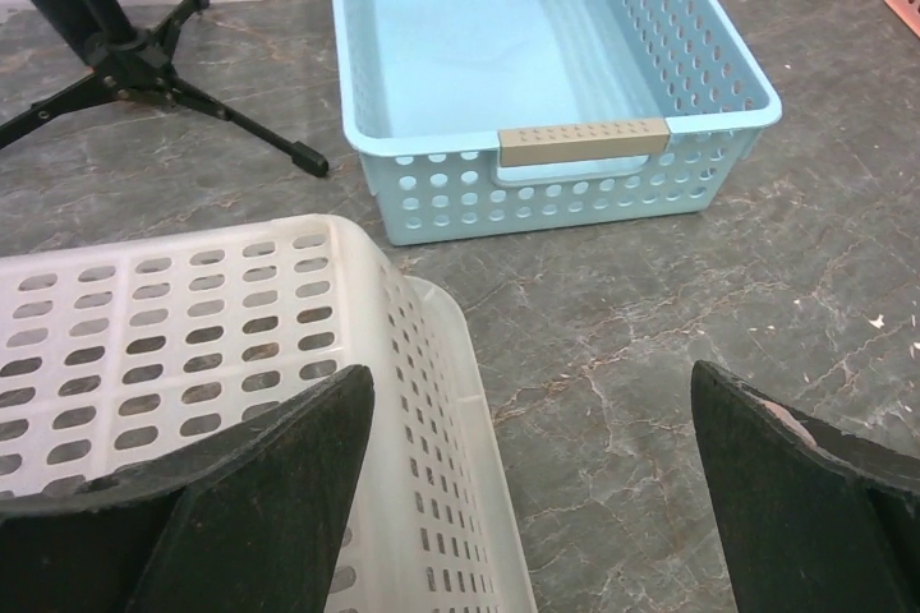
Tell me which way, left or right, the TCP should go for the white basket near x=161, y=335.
left

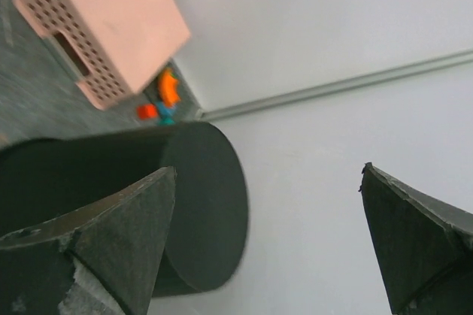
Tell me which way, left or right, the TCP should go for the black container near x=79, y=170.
left

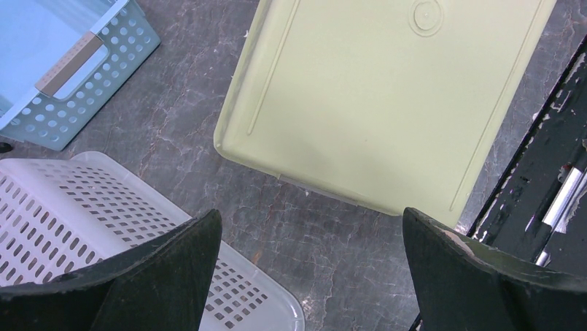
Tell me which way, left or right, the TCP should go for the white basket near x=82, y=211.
left

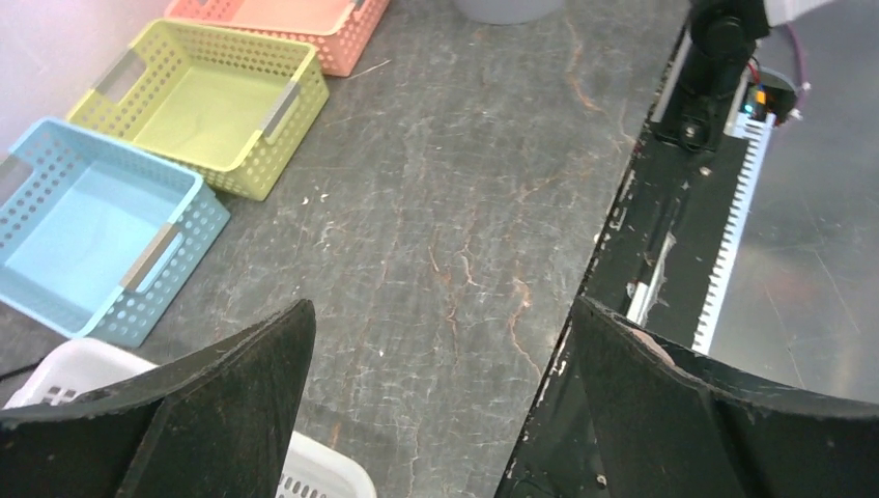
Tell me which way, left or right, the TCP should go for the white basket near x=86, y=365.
left

